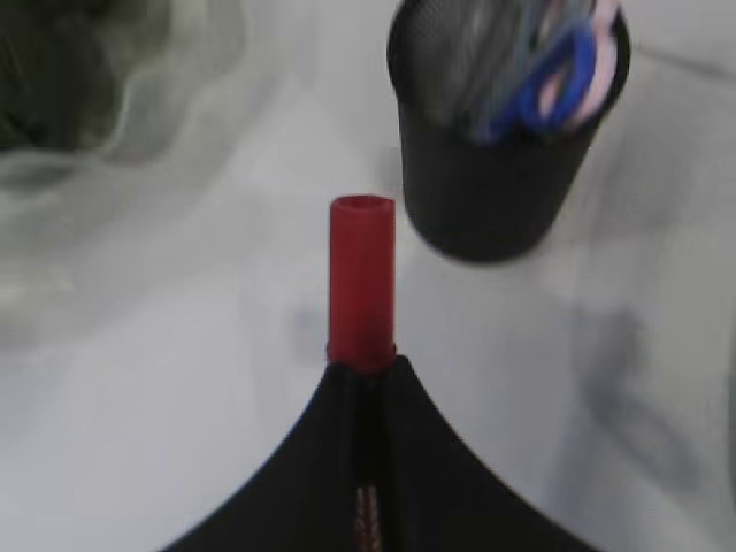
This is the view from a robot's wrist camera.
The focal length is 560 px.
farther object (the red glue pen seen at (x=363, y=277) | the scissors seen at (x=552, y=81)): the scissors
